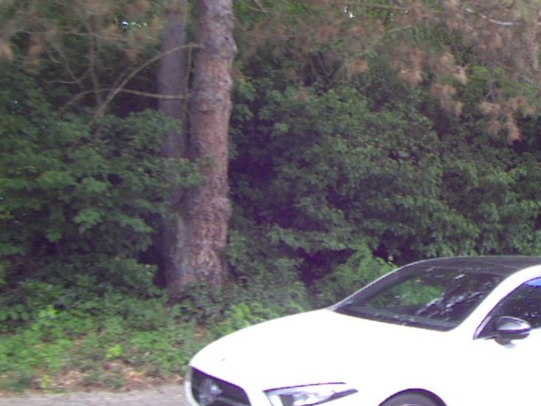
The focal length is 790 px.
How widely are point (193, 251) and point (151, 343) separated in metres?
1.71

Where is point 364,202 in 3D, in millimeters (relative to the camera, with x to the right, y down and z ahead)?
(1240, 2, 10346)

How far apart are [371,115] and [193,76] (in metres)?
2.66

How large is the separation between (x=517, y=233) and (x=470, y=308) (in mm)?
7532

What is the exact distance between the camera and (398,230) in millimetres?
10671

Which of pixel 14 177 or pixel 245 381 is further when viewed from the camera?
pixel 14 177

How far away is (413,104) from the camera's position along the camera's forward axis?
484 inches

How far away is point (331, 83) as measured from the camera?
10.3 meters

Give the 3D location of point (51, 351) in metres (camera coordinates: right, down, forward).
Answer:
(-1.96, 1.29, 7.16)

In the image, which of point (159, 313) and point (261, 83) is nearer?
point (159, 313)

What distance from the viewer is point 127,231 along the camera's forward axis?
32.1ft

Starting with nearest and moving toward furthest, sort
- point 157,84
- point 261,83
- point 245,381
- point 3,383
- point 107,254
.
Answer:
point 245,381 → point 3,383 → point 107,254 → point 157,84 → point 261,83

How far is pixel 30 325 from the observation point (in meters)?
7.33

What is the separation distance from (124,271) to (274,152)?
105 inches

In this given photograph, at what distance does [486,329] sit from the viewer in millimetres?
4871

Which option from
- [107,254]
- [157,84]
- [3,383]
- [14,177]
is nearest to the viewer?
[3,383]

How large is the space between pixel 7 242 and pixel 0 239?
0.07 m

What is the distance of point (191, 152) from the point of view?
929 centimetres

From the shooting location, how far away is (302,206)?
969cm

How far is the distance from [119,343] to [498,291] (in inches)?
162

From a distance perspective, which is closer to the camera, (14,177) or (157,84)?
(14,177)

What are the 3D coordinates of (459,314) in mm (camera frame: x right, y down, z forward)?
(1205, 683, 4927)

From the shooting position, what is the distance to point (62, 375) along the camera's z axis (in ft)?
23.2
